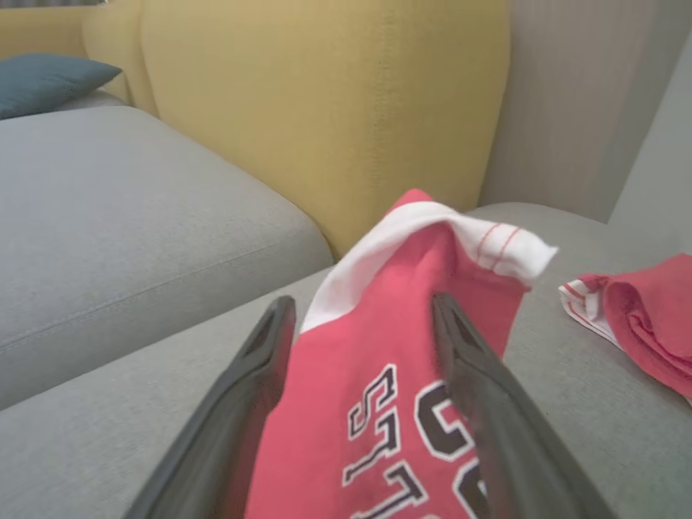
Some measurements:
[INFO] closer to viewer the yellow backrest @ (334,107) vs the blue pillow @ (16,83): yellow backrest
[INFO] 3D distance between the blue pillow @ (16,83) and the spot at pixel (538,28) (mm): 1445
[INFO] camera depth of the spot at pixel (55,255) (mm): 415
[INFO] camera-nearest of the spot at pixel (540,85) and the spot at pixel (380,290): spot at pixel (380,290)
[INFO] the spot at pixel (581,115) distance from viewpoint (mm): 534
